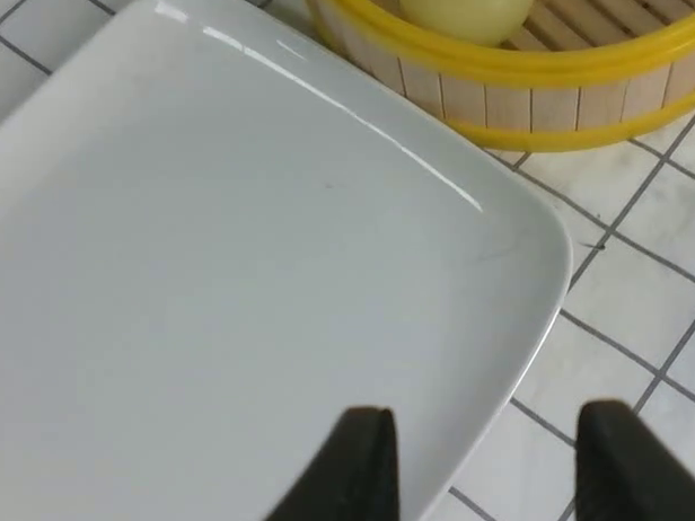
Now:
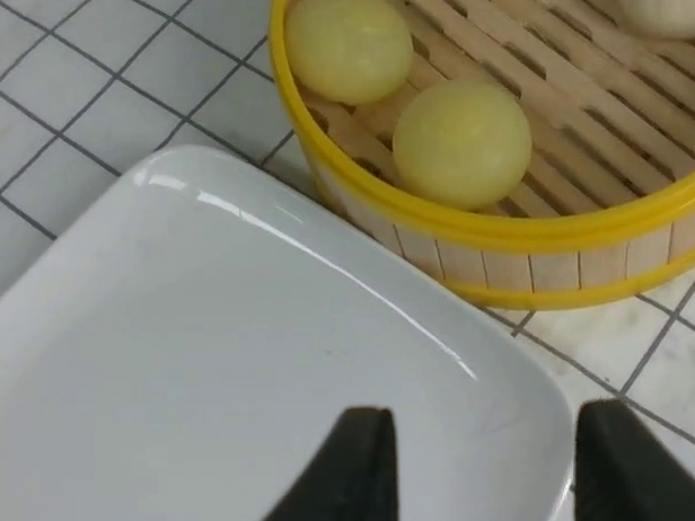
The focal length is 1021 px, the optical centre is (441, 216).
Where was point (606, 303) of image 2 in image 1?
[599, 147]
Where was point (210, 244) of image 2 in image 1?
[210, 81]
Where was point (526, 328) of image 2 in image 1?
[521, 168]
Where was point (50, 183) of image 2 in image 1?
[43, 20]
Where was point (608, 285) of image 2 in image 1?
[604, 127]
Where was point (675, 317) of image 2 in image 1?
[665, 160]
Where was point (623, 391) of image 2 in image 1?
[614, 228]
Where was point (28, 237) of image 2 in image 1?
[23, 71]
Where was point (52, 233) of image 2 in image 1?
[47, 69]
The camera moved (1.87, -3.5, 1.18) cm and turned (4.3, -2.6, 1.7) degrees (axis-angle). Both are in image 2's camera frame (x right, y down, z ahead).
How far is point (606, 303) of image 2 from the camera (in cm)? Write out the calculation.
Match in image 1: (599, 147)
Lens distortion: small
Corrected for the turn = (599, 147) rotated by (-4.3, 2.6, -1.7) degrees = (645, 218)
Parallax in y = 218 - 303 = -85 px
Pixels from centre = 218 - 216 = 2 px
Depth = (focal length * move down - pixels from centre * move ahead) / parallax = (1021 * (-3.5) - 2 * 1.18) / (-85) = (-3573.5 - 2.36) / (-85) = -3575.86 / (-85) = 42.1 cm
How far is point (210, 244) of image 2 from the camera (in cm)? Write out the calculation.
Match in image 1: (210, 81)
Lens distortion: small
Corrected for the turn = (210, 81) rotated by (-4.3, 2.6, -1.7) degrees = (257, 165)
Parallax in y = 165 - 244 = -79 px
Pixels from centre = 165 - 216 = -51 px
Depth = (focal length * move down - pixels from centre * move ahead) / parallax = (1021 * (-3.5) - (-51) * 1.18) / (-79) = (-3573.5 - (-60.18)) / (-79) = -3513.32 / (-79) = 44.5 cm
